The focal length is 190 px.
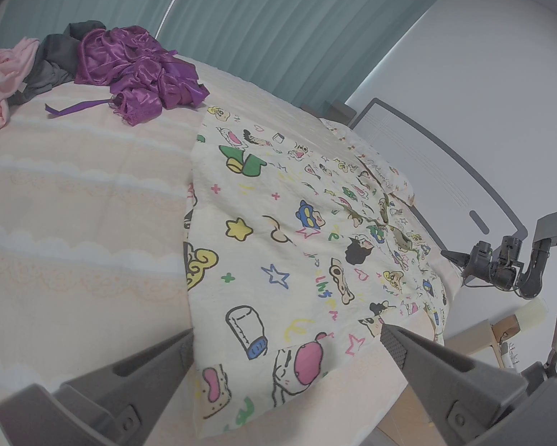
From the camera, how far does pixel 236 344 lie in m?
0.10

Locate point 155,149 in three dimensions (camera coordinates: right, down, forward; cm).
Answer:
(-13.6, -8.3, 18.1)

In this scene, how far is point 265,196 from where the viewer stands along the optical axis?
0.682 feet

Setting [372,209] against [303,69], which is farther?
[303,69]

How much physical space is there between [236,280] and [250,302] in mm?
18

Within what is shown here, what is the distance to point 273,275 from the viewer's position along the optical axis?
0.478 feet

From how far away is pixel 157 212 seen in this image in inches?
5.24

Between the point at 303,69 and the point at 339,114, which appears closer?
the point at 303,69

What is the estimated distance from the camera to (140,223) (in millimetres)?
119

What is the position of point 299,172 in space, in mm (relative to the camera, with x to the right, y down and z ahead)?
(36, -91, 325)

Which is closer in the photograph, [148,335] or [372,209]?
[148,335]

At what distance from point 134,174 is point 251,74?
151.1 centimetres

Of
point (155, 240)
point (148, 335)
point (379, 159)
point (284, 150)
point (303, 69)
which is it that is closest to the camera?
point (148, 335)

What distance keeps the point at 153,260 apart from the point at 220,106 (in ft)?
1.32

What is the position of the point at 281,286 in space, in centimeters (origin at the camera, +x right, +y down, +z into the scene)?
(0.2, 5.0, 14.3)

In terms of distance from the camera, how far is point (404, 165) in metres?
1.08

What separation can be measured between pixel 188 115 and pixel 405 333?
372mm

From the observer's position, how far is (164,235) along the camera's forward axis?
0.403 feet

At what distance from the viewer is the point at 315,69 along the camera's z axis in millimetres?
1318

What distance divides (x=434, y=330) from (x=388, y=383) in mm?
217

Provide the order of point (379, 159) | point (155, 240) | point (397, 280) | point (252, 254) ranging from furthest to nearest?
point (379, 159), point (397, 280), point (252, 254), point (155, 240)

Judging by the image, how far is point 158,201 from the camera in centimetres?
14.0

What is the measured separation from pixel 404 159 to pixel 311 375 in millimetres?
1403
